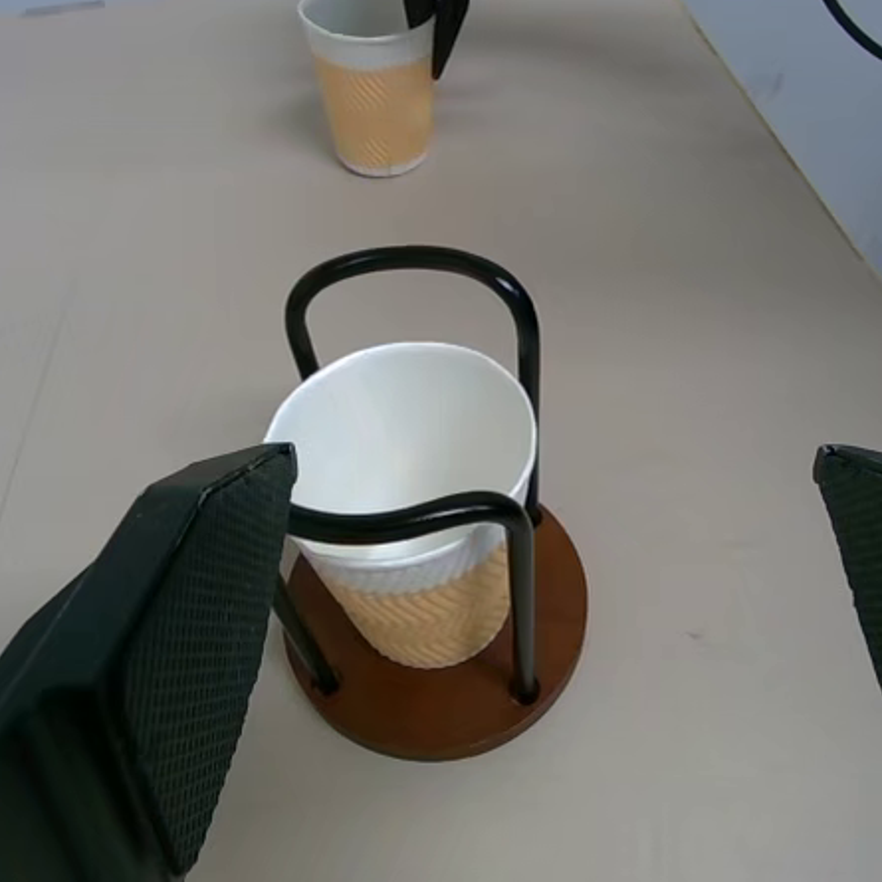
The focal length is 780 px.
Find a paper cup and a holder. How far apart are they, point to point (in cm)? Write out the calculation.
Paper cup: at (371, 60), depth ~ 37.5 cm
Holder: at (458, 712), depth ~ 23.1 cm
Difference in the image plane ~ 26.3 cm
Depth difference = 37.5 - 23.1 = 14.4 cm
Straight-line distance = sqrt(difference in the image plane**2 + depth difference**2) = sqrt(26.3**2 + 14.4**2) = 30.0 cm
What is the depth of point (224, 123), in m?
0.476
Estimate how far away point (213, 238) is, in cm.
40.4
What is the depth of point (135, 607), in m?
0.063
